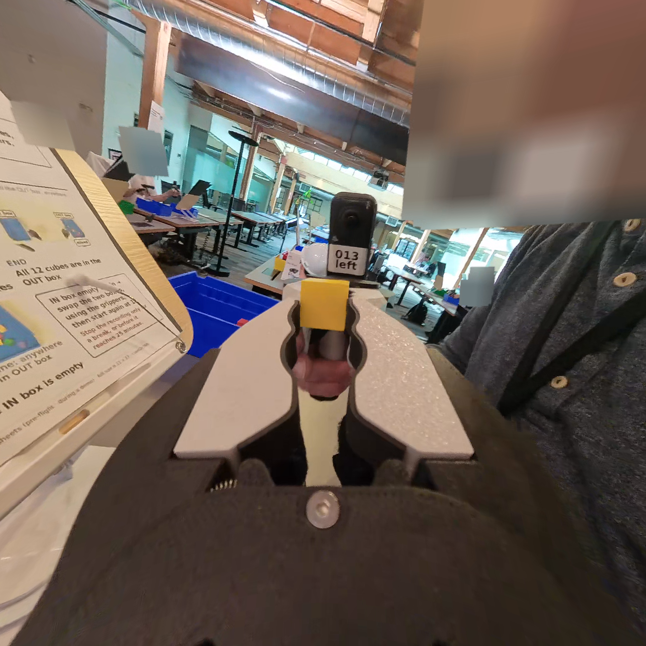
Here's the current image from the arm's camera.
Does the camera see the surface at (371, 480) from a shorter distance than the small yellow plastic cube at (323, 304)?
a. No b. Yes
a
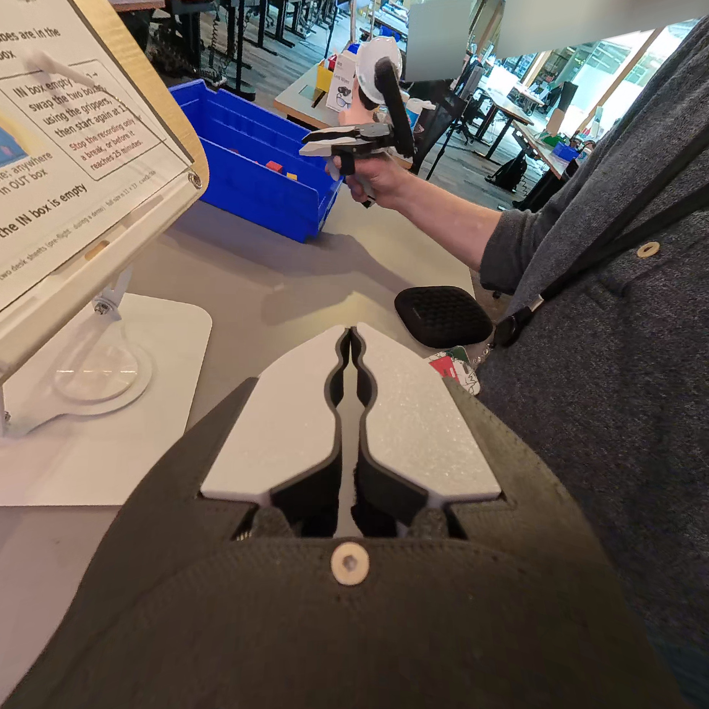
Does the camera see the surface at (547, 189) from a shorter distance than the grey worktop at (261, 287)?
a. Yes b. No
b
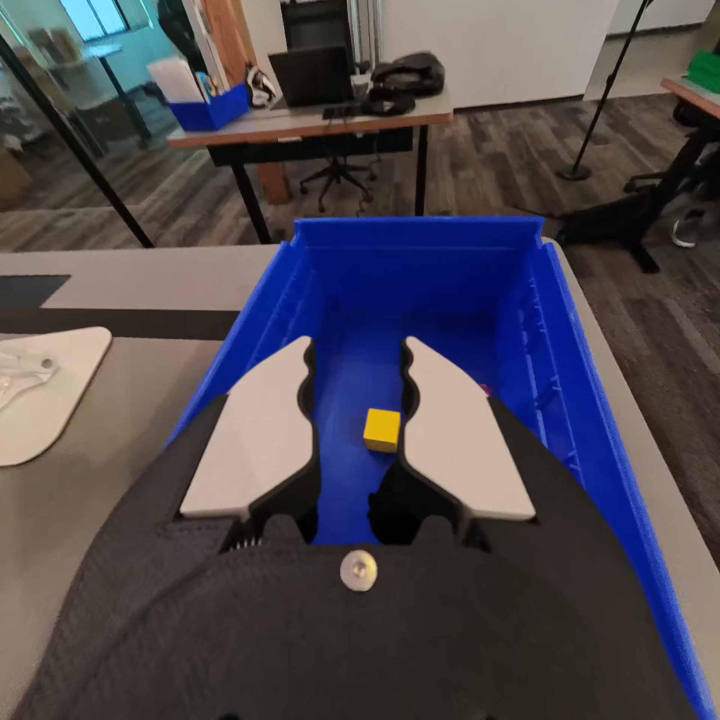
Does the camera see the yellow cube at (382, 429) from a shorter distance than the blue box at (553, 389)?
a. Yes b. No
b
